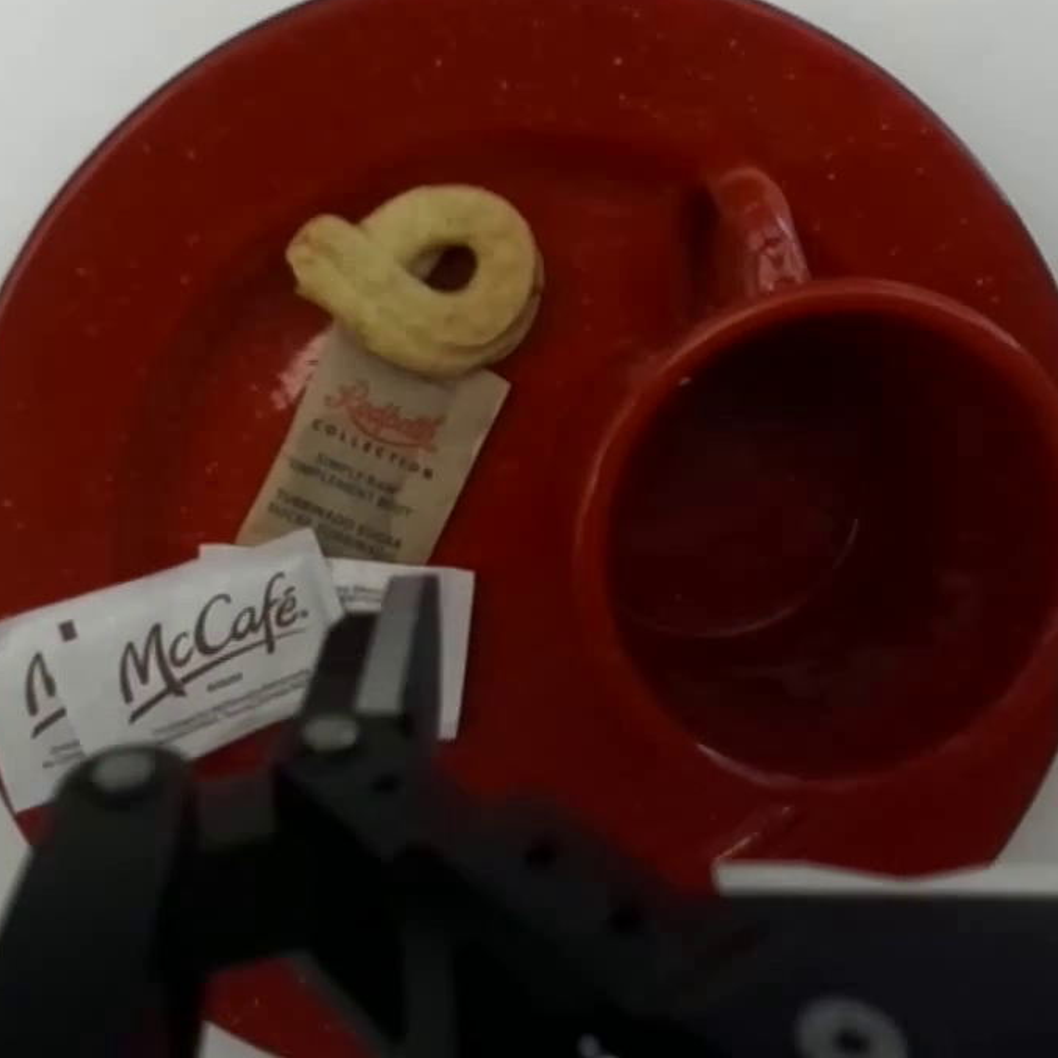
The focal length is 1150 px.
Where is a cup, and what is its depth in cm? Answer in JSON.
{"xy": [840, 519], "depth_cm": 27.4}
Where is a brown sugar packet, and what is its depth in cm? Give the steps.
Pixel: (387, 433)
Edges: (292, 425), (456, 498)
Apparent size = √((456 - 292)² + (498 - 425)²) = 180 px
True size ≈ 4.0 cm
Distance = focal length × true size / apparent size = 1150 × 4.0 / 180 = 25.6 cm
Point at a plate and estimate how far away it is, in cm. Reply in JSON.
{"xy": [569, 83], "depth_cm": 24.4}
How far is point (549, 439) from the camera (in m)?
0.26
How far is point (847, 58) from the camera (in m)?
0.24
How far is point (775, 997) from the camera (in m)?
0.07
